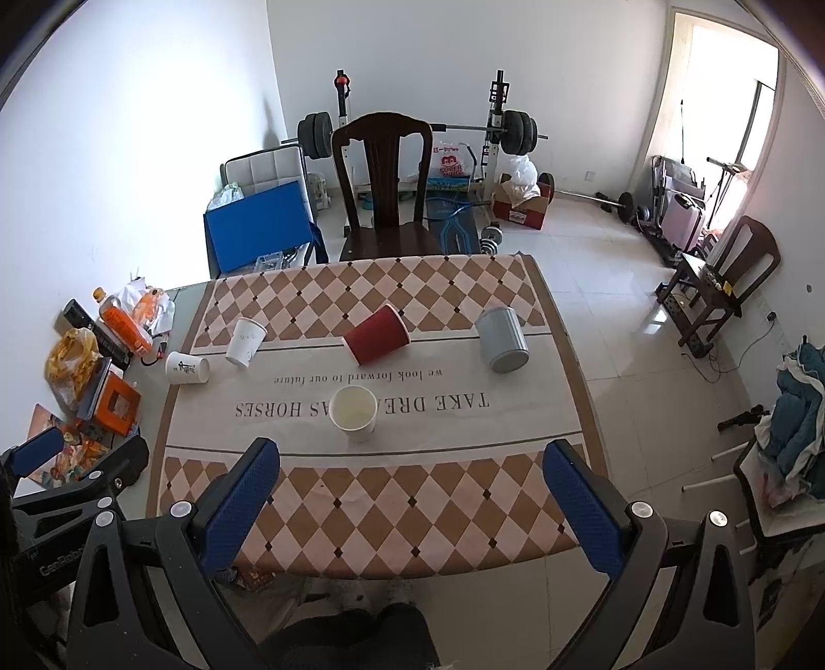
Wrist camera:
Before the grasp: does the white paper cup at x=353, y=411 fit within a 4 centimetres grip aperture? -> No.
how wide the red ribbed cup at x=377, y=335 is? -> Around 7.6 centimetres, I'd say.
In this image, is the grey cup at x=501, y=338 narrower than 16 centimetres? -> Yes.
Give the true size of the red ribbed cup at x=377, y=335 along its longest axis. -> Looks like 10.8 centimetres.
Does the red ribbed cup at x=377, y=335 or the white paper cup at x=353, y=411 sit farther from the camera? -> The red ribbed cup is deeper.
